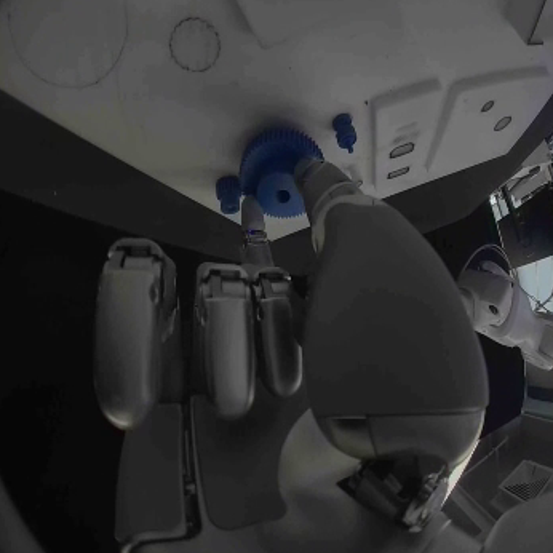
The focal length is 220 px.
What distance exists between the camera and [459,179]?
0.244 m

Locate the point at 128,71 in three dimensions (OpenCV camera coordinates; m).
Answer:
(-0.074, -0.075, 0.069)

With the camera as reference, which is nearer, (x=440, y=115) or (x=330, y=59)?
(x=330, y=59)

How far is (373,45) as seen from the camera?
77 millimetres

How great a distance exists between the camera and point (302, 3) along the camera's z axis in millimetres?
53

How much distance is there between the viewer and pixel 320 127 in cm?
13.2

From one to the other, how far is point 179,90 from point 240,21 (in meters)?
0.044

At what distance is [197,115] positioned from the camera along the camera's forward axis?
106mm

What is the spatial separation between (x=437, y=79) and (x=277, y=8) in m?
0.120

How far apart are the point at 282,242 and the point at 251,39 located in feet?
0.927

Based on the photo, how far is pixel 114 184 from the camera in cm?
14.1

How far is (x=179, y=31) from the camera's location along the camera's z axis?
0.202 ft

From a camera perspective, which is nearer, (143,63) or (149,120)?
(143,63)

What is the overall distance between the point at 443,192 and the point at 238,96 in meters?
0.358

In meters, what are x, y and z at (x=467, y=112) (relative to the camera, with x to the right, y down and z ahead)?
(0.155, -0.104, 0.107)

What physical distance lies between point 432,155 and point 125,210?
0.311 meters

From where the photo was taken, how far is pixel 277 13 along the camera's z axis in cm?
5.4

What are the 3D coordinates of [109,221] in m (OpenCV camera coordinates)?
(-0.178, -0.041, 0.186)

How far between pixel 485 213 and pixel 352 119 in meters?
1.510

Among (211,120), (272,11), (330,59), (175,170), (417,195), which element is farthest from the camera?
(417,195)

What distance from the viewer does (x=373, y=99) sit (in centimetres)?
11.1

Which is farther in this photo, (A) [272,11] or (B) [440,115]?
(B) [440,115]

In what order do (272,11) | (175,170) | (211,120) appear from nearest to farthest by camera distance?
(272,11) < (211,120) < (175,170)
